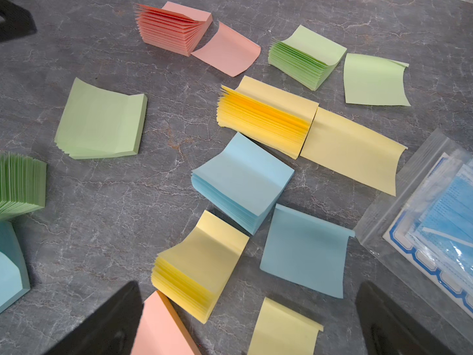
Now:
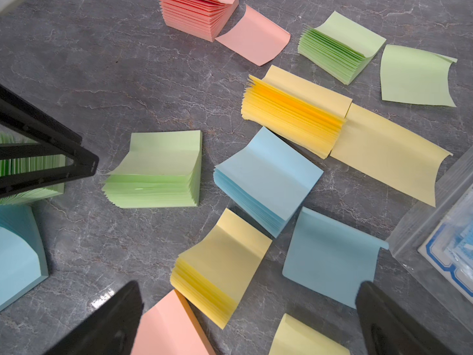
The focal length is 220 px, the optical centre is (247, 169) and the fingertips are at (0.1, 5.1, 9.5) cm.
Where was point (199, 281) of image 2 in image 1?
[182, 280]
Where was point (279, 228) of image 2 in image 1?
[256, 226]
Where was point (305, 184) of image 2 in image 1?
[278, 183]
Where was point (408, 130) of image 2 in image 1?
[369, 129]
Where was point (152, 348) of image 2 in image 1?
[139, 350]
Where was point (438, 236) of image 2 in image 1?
[399, 222]
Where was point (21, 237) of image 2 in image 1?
[2, 252]
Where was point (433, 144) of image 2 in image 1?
[392, 140]
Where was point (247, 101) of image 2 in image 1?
[222, 109]
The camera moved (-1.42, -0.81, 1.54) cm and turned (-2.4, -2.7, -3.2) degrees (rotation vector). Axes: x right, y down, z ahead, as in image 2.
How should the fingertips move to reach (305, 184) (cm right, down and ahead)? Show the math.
Same point in image 1: (278, 183)
Lens distortion: small
Corrected for the turn = (278, 183) rotated by (2.4, 2.7, 3.2) degrees = (288, 176)
Parallax in x = 288 - 305 = -17 px
Pixels from centre = 288 - 247 = 41 px
Depth = (focal length * move right - pixels from centre * move ahead) / parallax = (220 * (-1.42) - 41 * 1.54) / (-17) = (-312.4 - 63.14) / (-17) = -375.54 / (-17) = 22.1 cm
Right of the camera = (x - centre x) * depth / focal length = (305 - 247) * 22.1 / 220 = 5.8 cm
Down from the camera = (y - centre y) * depth / focal length = (184 - 169) * 22.1 / 220 = 1.5 cm
Offset = (right, down, depth) - fingertips = (5.8, 1.5, 22.1) - (0.1, 5.1, 9.5) = (5.7, -3.6, 12.6) cm
Between the fingers? no
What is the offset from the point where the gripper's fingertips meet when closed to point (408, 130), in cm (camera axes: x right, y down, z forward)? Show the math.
Same point in image 1: (369, 129)
Lens distortion: small
Corrected for the turn = (369, 129) rotated by (2.4, 2.7, 3.2) degrees = (386, 126)
Parallax in x = 386 - 408 = -22 px
Pixels from centre = 386 - 247 = 139 px
Depth = (focal length * move right - pixels from centre * move ahead) / parallax = (220 * (-1.42) - 139 * 1.54) / (-22) = (-312.4 - 214.06) / (-22) = -526.46 / (-22) = 23.9 cm
Right of the camera ≈ 17.4 cm
Down from the camera ≈ -3.9 cm
Offset = (right, down, depth) - fingertips = (17.4, -3.9, 23.9) - (0.1, 5.1, 9.5) = (17.3, -9.0, 14.4) cm
Between the fingers? no
